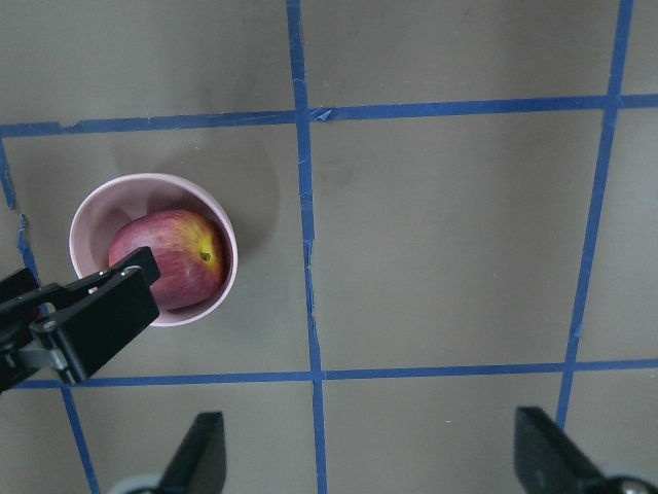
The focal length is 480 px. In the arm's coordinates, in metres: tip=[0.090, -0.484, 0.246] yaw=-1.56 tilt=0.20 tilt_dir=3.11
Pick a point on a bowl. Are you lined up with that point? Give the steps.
Bowl: pixel (126, 198)
Going straight down, the gripper lands at: (349, 230)
Gap right in the image ≈ -0.170 m
Gap up in the image ≈ 0.037 m
Image right, in the arm's axes = (cos(yaw), sin(yaw)) = (cos(-1.56), sin(-1.56)) = (0.011, -1.000)
Image up, in the arm's axes = (-sin(yaw), cos(yaw)) = (1.000, 0.011)
Move = gap right · image right + gap up · image up = -0.170 · (0.011, -1.000) + 0.037 · (1.000, 0.011) = (0.035, 0.170) m
Goal = tip + move = (0.090, -0.484) + (0.035, 0.170) = (0.125, -0.314) m
Distance to move = √(0.035² + 0.170²) = 0.174 m
Lined up (within 0.02 m)? 0.174 ≥ 0.02, so no
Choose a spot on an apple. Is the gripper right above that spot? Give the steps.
Apple: pixel (183, 241)
Going straight down, the gripper lands at: (349, 230)
Gap right in the image ≈ -0.120 m
Gap up in the image ≈ 0.009 m (measured in the arm's xy plane; from this camera angle, the point appears below the landing spot)
Image right, in the arm's axes = (cos(yaw), sin(yaw)) = (cos(-1.56), sin(-1.56)) = (0.011, -1.000)
Image up, in the arm's axes = (-sin(yaw), cos(yaw)) = (1.000, 0.011)
Move = gap right · image right + gap up · image up = -0.120 · (0.011, -1.000) + 0.009 · (1.000, 0.011) = (0.008, 0.120) m
Goal = tip + move = (0.090, -0.484) + (0.008, 0.120) = (0.098, -0.364) m
Distance to move = √(0.008² + 0.120²) = 0.120 m
Lined up (within 0.02 m)? 0.120 ≥ 0.02, so no
